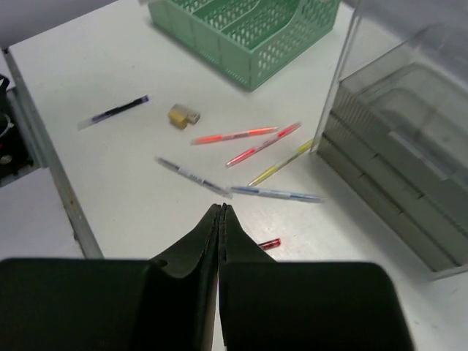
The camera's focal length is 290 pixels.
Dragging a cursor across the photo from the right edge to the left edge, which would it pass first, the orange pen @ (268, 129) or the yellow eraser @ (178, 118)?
the orange pen
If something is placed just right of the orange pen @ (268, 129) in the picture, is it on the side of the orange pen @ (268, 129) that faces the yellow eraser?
no
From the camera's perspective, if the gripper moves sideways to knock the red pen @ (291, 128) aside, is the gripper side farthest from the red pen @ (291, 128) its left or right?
left
